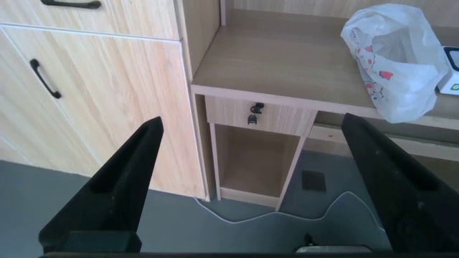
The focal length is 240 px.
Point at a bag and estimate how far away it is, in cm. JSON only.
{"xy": [388, 35], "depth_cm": 63.0}
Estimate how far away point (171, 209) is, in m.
1.008
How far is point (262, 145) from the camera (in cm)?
108.1
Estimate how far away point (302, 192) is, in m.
1.045
